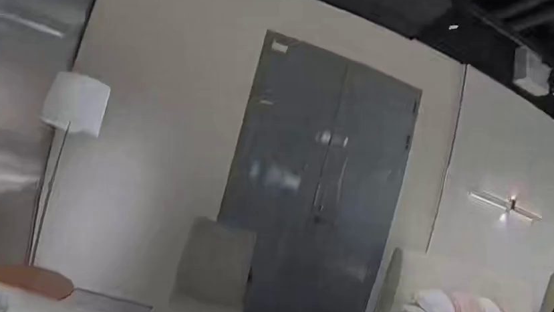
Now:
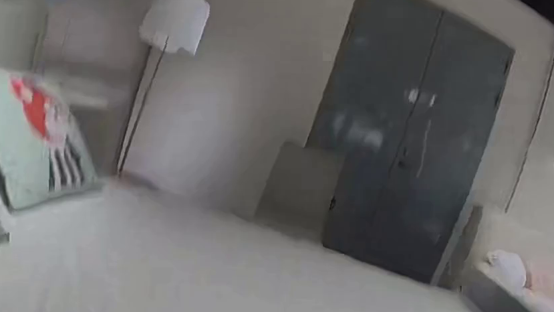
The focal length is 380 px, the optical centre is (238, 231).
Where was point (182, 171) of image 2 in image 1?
[93, 254]
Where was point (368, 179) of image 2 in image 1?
[285, 240]
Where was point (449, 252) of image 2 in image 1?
[374, 299]
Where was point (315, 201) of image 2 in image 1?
[231, 282]
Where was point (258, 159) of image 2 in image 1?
[172, 233]
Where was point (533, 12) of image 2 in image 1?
[437, 52]
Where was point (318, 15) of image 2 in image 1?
[222, 80]
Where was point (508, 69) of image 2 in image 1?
[416, 110]
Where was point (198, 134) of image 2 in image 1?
[109, 212]
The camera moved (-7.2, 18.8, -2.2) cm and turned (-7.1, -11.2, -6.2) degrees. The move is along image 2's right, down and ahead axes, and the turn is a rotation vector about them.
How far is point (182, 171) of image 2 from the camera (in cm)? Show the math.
Same point in image 1: (93, 254)
Lens distortion: too large to triangulate
Depth by eye: about 293.9 cm
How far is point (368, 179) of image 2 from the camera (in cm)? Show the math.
Same point in image 1: (285, 240)
Lens distortion: too large to triangulate
Depth by eye: about 287.0 cm
